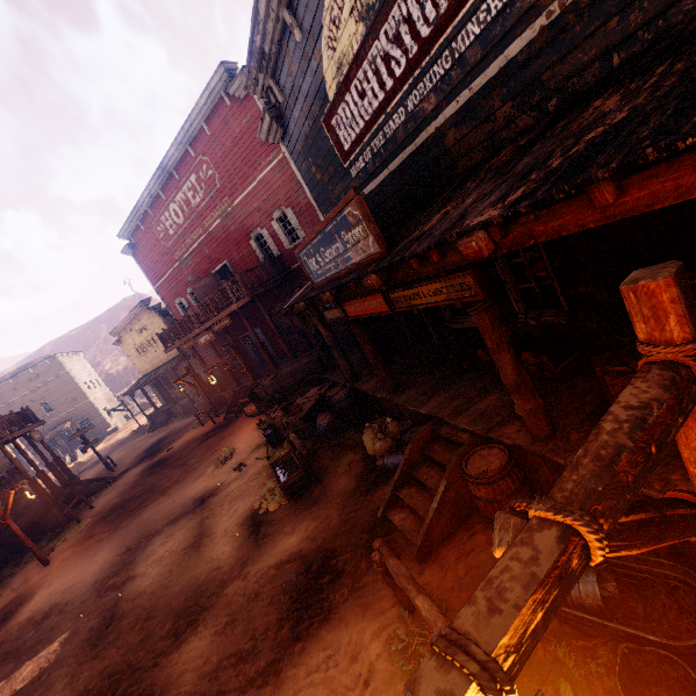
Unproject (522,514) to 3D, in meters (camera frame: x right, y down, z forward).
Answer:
(0.57, 0.55, 1.22)

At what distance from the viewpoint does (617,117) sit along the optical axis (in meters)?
2.35

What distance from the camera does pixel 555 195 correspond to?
2175 mm

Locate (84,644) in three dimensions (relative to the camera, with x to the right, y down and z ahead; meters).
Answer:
(-5.44, 6.11, 7.46)

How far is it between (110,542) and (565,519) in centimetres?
1497

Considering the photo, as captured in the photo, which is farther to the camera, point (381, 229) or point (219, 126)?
point (219, 126)

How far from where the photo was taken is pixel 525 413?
4349 mm

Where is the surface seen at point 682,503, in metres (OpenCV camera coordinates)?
(1.49, 0.69, 1.65)

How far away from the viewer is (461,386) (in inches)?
268

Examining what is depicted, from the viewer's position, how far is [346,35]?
6.11m

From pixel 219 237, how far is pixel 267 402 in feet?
35.0

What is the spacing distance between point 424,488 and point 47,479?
828 inches

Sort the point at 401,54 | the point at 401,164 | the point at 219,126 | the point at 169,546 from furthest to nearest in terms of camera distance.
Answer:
the point at 219,126
the point at 169,546
the point at 401,164
the point at 401,54

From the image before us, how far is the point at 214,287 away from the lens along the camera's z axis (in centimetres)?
2173

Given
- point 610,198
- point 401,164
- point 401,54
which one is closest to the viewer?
point 610,198

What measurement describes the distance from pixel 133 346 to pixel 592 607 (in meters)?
36.4

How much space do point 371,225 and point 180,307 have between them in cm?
2400

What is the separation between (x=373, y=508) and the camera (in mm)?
6654

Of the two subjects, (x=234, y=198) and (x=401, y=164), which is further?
(x=234, y=198)

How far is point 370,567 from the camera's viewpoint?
544cm

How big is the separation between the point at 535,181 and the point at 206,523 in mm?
10367

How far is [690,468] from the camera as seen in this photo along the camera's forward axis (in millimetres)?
1639

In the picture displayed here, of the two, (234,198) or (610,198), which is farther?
(234,198)
